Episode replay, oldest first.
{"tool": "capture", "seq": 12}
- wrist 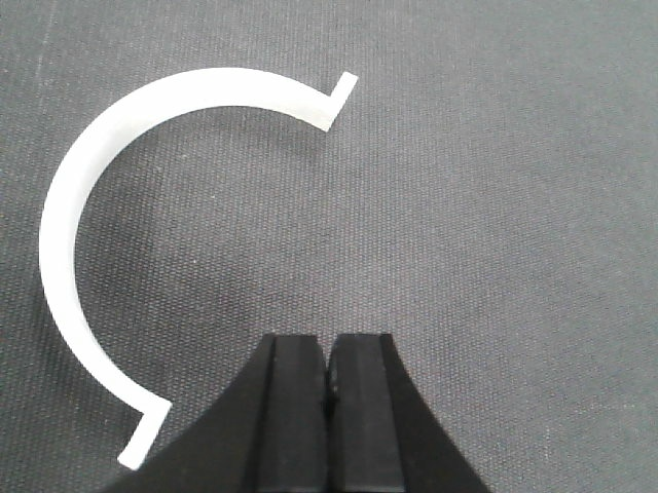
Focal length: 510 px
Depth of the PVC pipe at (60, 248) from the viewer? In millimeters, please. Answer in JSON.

{"answer_mm": 193}

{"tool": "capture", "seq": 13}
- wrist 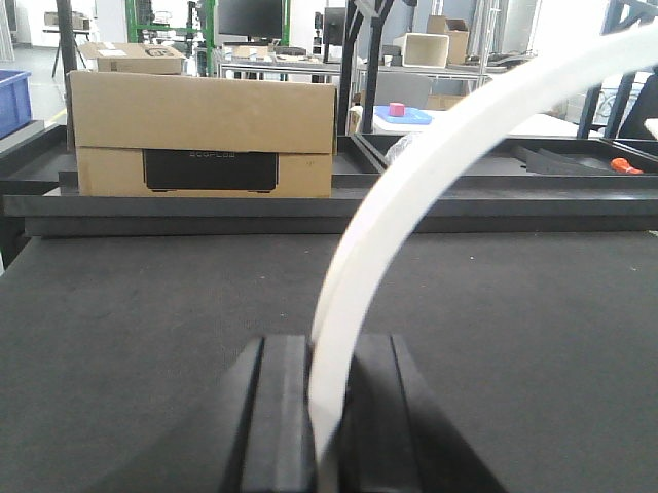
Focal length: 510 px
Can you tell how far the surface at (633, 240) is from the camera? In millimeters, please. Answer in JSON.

{"answer_mm": 1055}

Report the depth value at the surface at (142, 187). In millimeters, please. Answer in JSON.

{"answer_mm": 913}

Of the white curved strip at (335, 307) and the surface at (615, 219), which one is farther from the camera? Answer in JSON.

{"answer": "surface at (615, 219)"}

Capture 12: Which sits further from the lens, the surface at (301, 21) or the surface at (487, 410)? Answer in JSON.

{"answer": "surface at (301, 21)"}

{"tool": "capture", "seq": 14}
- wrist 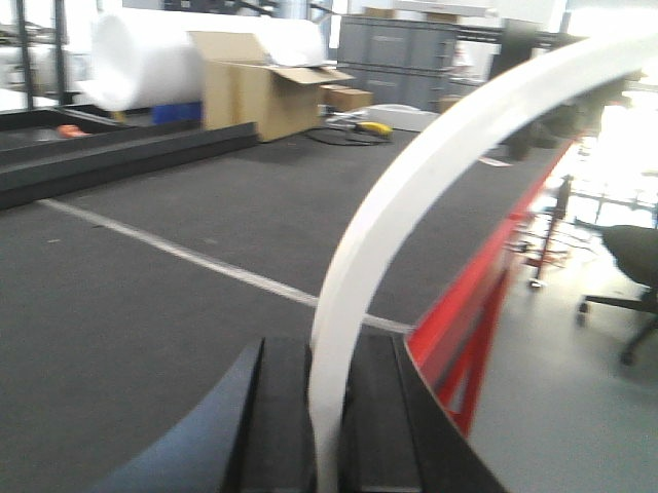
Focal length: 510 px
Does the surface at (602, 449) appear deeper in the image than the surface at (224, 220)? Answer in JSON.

{"answer": true}

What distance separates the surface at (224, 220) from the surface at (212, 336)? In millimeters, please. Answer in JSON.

{"answer_mm": 375}

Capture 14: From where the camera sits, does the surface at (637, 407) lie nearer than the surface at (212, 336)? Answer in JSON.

{"answer": false}

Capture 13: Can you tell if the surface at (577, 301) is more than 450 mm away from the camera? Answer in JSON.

{"answer": true}

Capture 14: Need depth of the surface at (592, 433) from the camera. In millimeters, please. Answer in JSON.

{"answer_mm": 2301}

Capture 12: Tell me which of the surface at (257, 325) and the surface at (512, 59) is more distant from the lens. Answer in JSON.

{"answer": "surface at (512, 59)"}

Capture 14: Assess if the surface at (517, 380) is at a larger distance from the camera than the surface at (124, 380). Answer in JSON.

{"answer": true}

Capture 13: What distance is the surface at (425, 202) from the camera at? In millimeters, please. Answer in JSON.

{"answer_mm": 86}

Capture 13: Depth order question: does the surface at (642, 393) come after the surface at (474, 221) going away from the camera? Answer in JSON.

{"answer": false}

